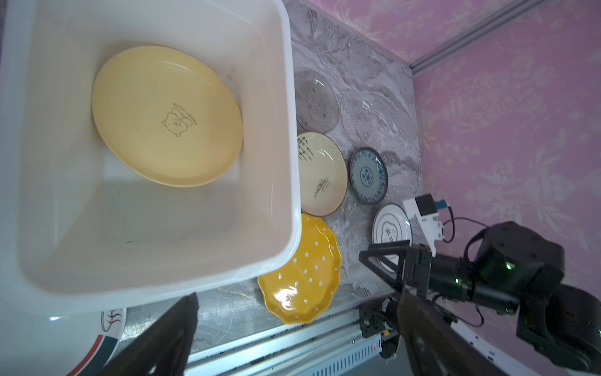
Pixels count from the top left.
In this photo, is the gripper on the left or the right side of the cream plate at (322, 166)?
Left
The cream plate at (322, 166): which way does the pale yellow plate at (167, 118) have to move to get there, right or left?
Right
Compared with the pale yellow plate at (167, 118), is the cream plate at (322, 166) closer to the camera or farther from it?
Farther
